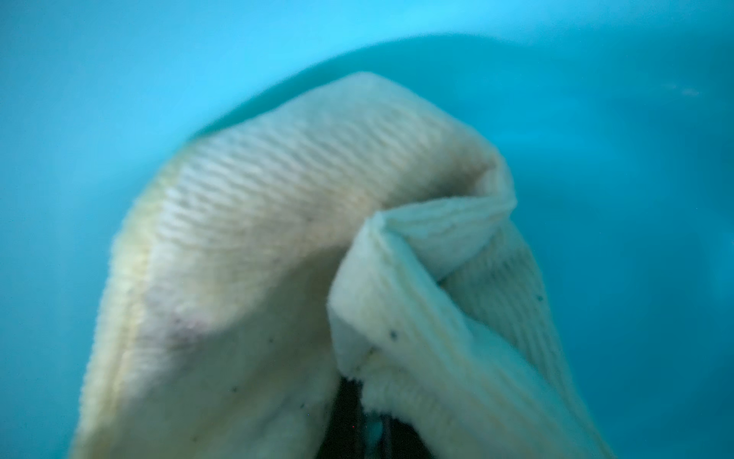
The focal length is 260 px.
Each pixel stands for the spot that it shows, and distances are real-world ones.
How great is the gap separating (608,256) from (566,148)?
3.3cm

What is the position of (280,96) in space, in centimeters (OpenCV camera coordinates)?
(-2.1, -2.8, 6.0)

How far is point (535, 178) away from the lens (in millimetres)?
72

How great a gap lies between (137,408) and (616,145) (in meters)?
0.132

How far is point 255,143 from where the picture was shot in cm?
5.5

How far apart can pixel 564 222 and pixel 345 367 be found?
0.075 m

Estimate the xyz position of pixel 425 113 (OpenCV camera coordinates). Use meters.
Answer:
(0.013, -0.024, 0.060)

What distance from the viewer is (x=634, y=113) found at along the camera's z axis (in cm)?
6.2

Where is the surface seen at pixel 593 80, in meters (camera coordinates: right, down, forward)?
(0.054, -0.033, 0.062)

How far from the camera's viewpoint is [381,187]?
0.200 ft

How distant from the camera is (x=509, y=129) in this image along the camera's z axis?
6.8 cm

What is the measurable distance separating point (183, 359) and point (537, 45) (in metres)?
0.110

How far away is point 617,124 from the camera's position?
64 mm

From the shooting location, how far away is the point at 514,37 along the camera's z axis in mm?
61

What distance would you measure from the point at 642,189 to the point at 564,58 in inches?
1.51

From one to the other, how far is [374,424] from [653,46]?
0.350 ft

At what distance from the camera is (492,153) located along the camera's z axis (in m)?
0.064

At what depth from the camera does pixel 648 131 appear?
0.063m
